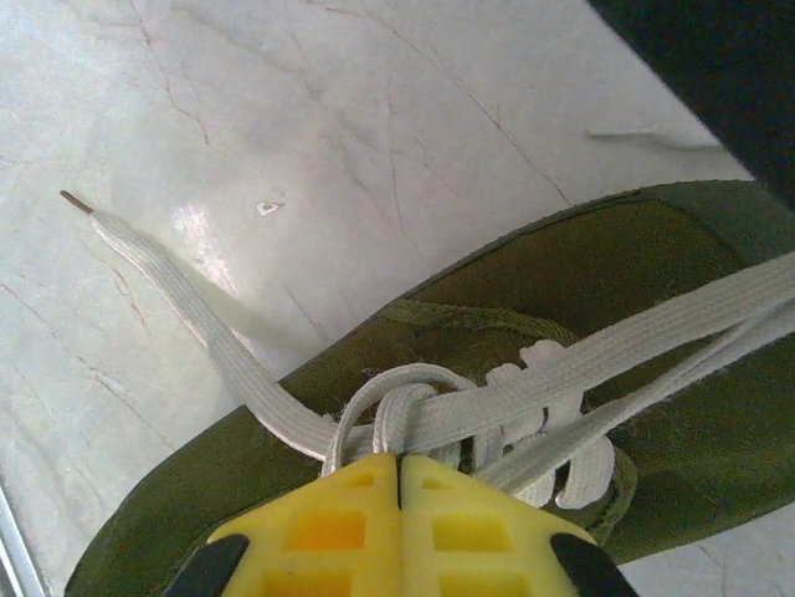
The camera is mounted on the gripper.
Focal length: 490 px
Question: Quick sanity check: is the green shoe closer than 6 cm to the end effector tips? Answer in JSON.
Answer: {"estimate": false}

